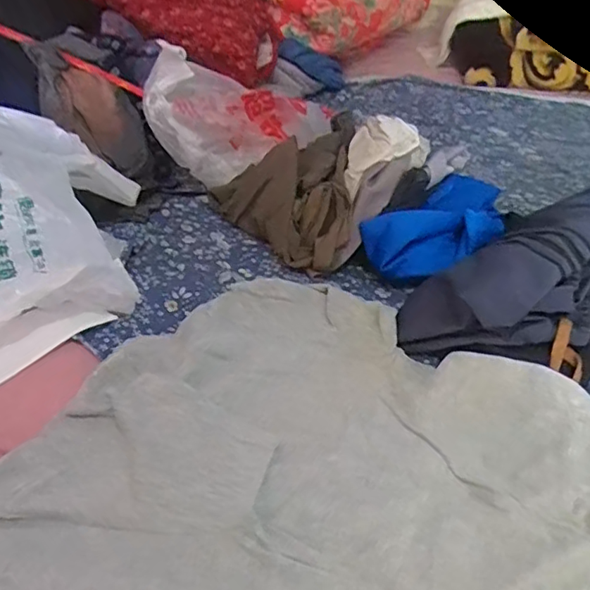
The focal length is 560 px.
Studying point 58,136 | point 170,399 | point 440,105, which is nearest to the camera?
point 170,399

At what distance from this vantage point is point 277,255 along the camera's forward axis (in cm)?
75.1

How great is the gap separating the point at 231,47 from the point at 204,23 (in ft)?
0.221

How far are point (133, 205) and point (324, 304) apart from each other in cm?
35.7

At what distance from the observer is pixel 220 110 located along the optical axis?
0.839 metres

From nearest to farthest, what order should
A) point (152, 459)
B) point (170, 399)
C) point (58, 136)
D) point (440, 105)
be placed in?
point (152, 459), point (170, 399), point (58, 136), point (440, 105)

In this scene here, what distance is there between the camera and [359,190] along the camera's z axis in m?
0.715

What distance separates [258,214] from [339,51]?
75.5cm

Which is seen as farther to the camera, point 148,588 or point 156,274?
point 156,274

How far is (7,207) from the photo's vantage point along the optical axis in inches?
21.90

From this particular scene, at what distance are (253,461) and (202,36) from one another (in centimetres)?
91.0

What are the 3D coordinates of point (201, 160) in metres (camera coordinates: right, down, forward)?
(-0.143, -0.207, 0.860)

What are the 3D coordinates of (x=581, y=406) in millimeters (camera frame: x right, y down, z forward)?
(251, 97, 490)

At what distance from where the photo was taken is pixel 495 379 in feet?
1.678

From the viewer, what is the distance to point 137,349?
0.547 metres

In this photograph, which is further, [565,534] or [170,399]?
[170,399]

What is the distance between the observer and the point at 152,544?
41.5 centimetres

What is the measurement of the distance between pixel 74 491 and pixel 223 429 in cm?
12.9

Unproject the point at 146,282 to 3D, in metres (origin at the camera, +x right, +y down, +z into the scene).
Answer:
(-0.183, -0.015, 0.695)

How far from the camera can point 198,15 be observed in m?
1.090

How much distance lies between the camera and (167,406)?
490 millimetres

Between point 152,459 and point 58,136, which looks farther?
point 58,136

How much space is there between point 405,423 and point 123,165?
1.900 ft
